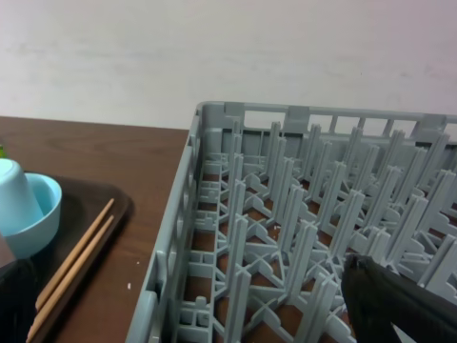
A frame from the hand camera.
(1) Does the chopsticks located at x=76, y=262 lie on the left-hand or right-hand side of the gripper? Answer in a sentence.
Solution: Pretty sure it's left.
(2) If the gripper moves 13 inches in the direction it points, is it still short of the chopsticks located at x=76, y=262, or not?
Solution: no
